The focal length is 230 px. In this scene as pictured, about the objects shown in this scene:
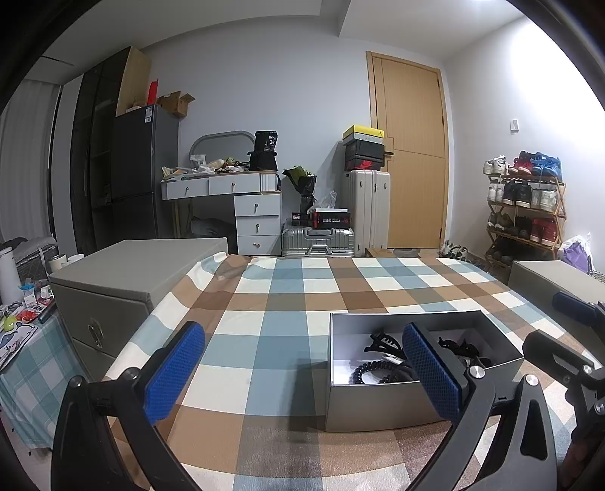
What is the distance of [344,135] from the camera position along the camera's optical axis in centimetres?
180.8

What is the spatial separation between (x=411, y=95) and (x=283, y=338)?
102.97 inches

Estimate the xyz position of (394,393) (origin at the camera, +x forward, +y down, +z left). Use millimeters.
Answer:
(129, 92, -62)

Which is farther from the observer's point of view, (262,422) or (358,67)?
(358,67)

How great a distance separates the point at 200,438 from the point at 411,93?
277.2 cm

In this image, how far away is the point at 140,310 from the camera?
29.2 cm

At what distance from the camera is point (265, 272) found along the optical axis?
50.5 centimetres

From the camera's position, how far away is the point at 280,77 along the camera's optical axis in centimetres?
171.1

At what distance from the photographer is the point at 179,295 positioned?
347 mm

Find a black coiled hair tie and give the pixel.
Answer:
[369, 372]

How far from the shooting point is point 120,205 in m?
1.546

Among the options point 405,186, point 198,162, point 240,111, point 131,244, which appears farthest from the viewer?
point 405,186

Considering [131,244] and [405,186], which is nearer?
[131,244]

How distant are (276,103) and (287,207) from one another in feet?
3.319

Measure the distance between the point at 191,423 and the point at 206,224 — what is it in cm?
191.5

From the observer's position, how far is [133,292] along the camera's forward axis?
0.292 m

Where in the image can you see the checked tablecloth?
(287, 291)

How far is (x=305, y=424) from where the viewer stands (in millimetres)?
162

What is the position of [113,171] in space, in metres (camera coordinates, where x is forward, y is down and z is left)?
(1.441, -0.767, 1.683)
